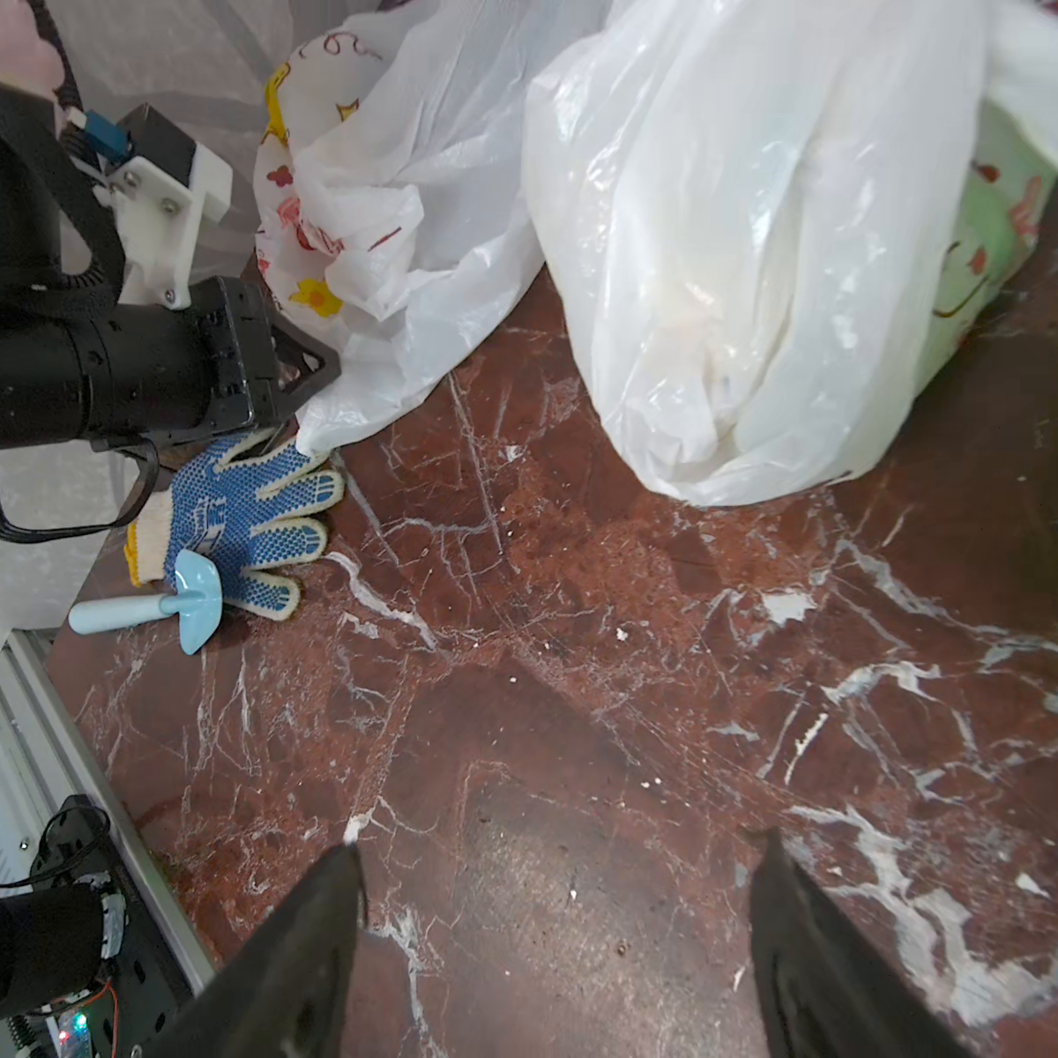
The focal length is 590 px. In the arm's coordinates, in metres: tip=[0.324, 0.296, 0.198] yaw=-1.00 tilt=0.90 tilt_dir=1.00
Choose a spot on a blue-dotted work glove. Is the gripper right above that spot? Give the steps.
Blue-dotted work glove: pixel (236, 504)
Going straight down, the gripper lands at: (756, 798)
Offset right in the picture ≈ -0.360 m
Offset up in the picture ≈ 0.181 m
Picture right, in the arm's axes = (cos(yaw), sin(yaw)) = (cos(-1.00), sin(-1.00)) = (0.540, -0.841)
Picture up, in the arm's axes = (-sin(yaw), cos(yaw)) = (0.841, 0.540)
Move = offset right * picture right + offset up * picture up = -0.360 * (0.540, -0.841) + 0.181 * (0.841, 0.540) = (-0.042, 0.400) m
New position = tip + move = (0.324, 0.296) + (-0.042, 0.400) = (0.282, 0.696) m
Length of the move = sqrt((-0.042)^2 + 0.400^2) = 0.402 m
Lined up (within 0.02 m)? 0.402 >= 0.02, so no
